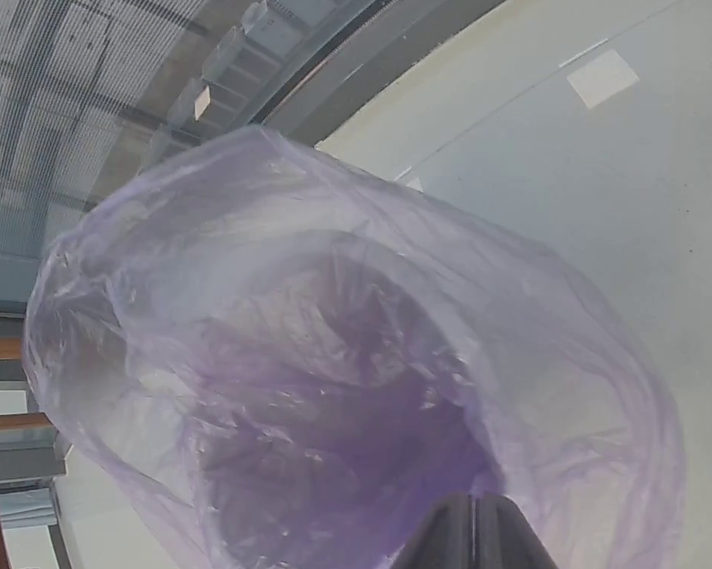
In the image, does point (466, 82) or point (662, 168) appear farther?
point (466, 82)

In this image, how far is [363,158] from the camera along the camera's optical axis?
49.3 centimetres

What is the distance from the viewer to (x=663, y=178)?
260 mm

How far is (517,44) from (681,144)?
0.22 m

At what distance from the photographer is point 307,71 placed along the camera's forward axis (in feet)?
1.70

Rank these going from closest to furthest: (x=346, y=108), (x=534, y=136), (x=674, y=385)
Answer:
(x=674, y=385)
(x=534, y=136)
(x=346, y=108)

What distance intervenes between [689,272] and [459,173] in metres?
0.25

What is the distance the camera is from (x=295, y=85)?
530 mm

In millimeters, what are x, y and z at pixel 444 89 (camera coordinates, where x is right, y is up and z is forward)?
(94, 232, 425)

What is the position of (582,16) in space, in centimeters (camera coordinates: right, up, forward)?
(22.3, 29.9, 32.2)

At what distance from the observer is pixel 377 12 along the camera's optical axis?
0.45 m

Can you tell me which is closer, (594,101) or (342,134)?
(594,101)

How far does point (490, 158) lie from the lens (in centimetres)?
37.6

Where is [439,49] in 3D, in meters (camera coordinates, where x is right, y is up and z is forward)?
(0.089, 0.295, 0.438)

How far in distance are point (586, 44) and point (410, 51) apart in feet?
0.70

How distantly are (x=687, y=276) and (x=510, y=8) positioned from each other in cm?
36.8

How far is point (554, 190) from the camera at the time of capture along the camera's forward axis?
1.075ft

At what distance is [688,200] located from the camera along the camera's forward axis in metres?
0.24

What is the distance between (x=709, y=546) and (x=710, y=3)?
0.53 m

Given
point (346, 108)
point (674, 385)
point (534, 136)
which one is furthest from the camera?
point (346, 108)

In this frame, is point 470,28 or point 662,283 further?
point 470,28

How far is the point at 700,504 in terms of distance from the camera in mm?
207

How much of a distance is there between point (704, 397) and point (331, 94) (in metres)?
0.53
